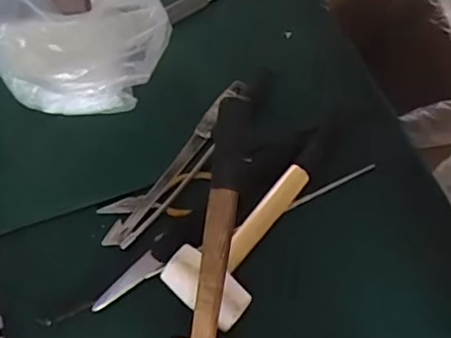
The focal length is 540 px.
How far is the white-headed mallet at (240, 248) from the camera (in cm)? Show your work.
Opposite edges: (297, 165), (190, 309)
Real size ≈ 17.2 cm
Size in the image = √((297 − 190)² + (309 − 165)²) = 179 px
Distance = focal length × real size / size in the image = 540 × 17.2 / 179 = 51.9 cm
